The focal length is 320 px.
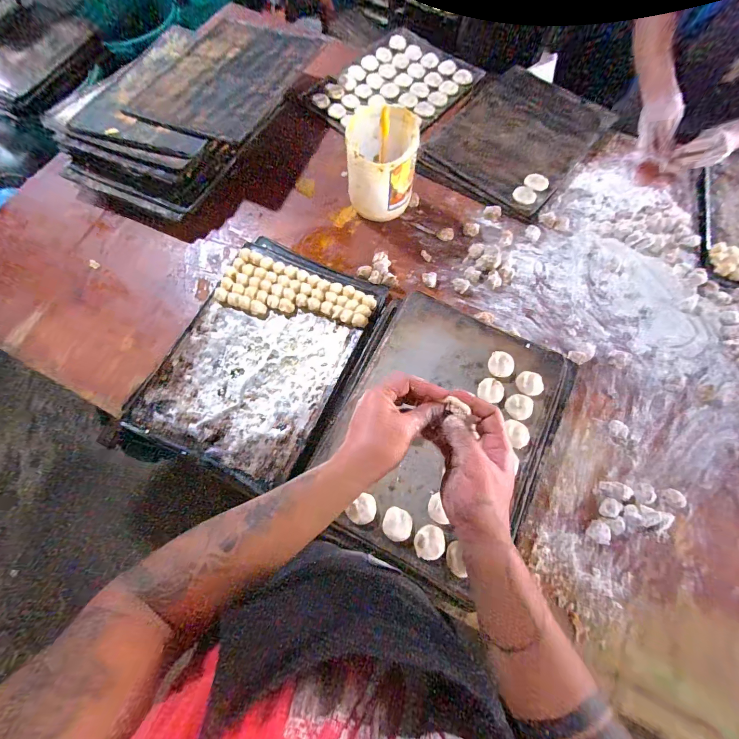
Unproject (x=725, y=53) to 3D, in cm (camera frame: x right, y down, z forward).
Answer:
(82.1, -72.9, 74.8)

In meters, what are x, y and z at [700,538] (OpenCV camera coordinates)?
(0.568, 0.290, 0.556)

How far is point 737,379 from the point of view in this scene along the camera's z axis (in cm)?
63.1

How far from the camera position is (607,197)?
0.774 metres

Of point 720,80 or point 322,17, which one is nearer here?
point 720,80

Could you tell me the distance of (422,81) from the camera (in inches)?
34.65

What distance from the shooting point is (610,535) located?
1.773 ft

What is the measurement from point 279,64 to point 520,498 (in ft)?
3.694

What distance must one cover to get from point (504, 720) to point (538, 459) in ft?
1.247

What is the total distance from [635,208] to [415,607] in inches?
37.05

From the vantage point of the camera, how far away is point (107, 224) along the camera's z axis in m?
0.747

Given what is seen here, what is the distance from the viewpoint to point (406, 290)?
2.296 feet

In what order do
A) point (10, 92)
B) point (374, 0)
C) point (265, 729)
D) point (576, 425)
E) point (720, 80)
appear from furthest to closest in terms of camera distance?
1. point (374, 0)
2. point (10, 92)
3. point (720, 80)
4. point (576, 425)
5. point (265, 729)

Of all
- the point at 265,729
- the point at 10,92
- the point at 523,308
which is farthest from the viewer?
the point at 10,92

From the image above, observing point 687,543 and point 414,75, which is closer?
point 687,543

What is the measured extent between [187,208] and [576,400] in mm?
931

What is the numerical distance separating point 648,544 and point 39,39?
2394mm

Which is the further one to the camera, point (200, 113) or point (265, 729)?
point (200, 113)

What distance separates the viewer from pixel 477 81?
2.870 feet

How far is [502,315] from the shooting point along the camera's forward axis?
2.260 ft

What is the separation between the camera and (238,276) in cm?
68.7

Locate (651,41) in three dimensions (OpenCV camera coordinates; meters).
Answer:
(0.699, -0.814, 0.803)

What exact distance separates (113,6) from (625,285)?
2.150m
